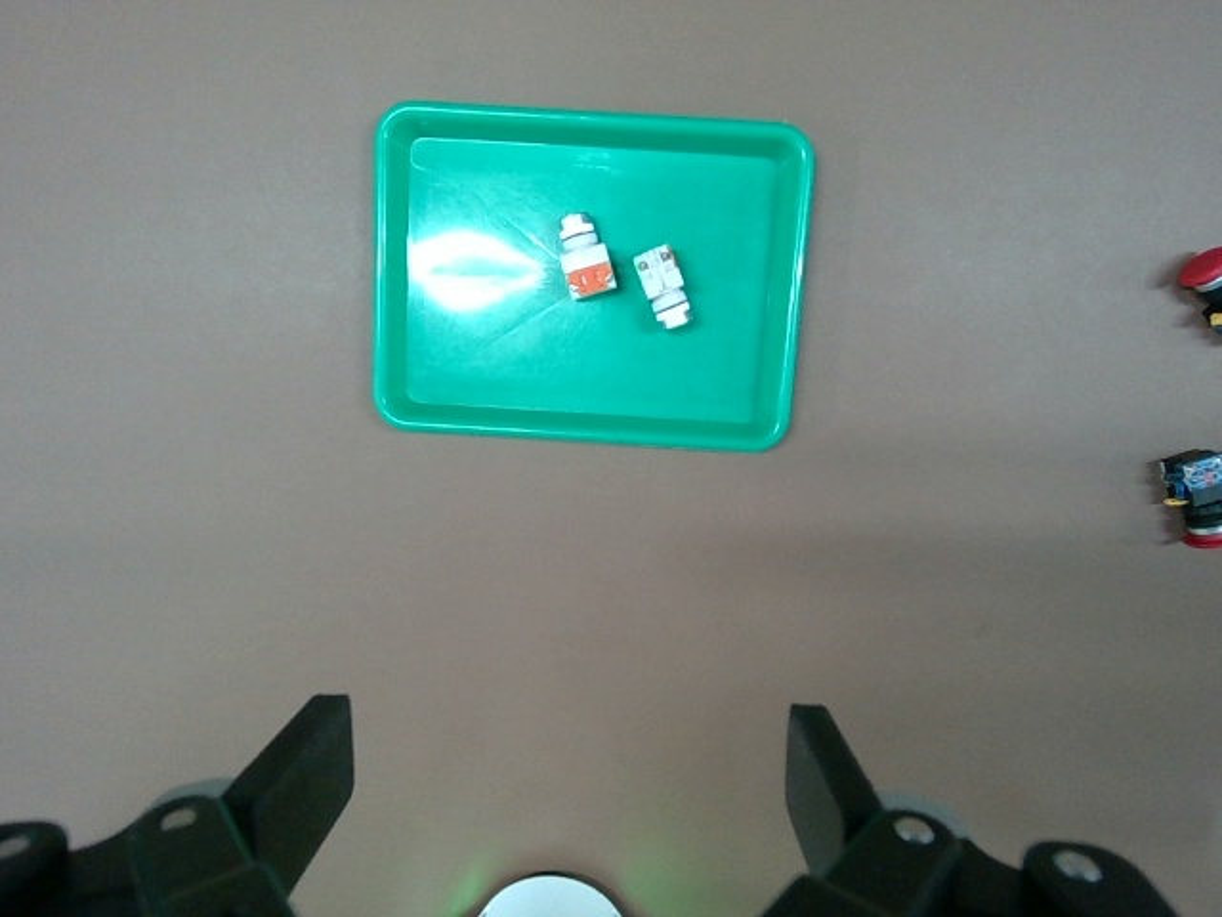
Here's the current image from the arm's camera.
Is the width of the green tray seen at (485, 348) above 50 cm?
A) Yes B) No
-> B
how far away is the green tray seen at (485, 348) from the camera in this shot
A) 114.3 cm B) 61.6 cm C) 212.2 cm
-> B
